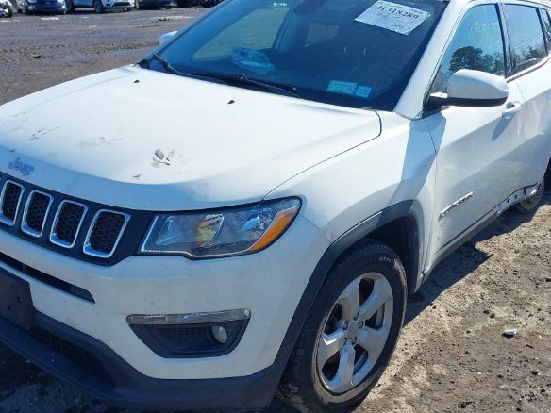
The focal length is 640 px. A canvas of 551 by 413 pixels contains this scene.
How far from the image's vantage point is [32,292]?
2.43 m

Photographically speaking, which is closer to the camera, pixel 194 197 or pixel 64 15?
pixel 194 197

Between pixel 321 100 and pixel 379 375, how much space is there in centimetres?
136

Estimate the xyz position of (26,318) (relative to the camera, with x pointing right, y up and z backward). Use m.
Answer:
(-0.96, -0.43, -2.49)

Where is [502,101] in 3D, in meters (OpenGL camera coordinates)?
(1.12, 0.52, -3.14)

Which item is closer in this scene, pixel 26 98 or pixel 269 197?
pixel 269 197

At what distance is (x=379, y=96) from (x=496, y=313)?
1641 millimetres

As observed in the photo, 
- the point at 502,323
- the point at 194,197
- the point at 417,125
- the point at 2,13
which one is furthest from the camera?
the point at 2,13

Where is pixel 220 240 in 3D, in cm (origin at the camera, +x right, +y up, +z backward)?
(-20, -12, -227)

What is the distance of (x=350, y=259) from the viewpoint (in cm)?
261

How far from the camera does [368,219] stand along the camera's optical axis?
8.65 feet

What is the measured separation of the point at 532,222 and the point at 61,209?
4102 mm

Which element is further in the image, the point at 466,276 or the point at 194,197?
the point at 466,276

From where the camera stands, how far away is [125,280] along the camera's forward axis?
221cm

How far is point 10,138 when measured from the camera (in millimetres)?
2735

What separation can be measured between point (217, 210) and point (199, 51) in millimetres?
1814

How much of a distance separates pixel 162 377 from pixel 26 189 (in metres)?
0.89

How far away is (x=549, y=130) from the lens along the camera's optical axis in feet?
14.9

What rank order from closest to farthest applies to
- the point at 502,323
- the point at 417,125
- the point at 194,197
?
the point at 194,197 < the point at 417,125 < the point at 502,323

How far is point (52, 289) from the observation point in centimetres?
237

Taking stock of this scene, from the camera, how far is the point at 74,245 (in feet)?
7.57

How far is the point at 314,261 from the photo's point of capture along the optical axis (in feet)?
7.88

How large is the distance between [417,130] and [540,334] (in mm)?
1523
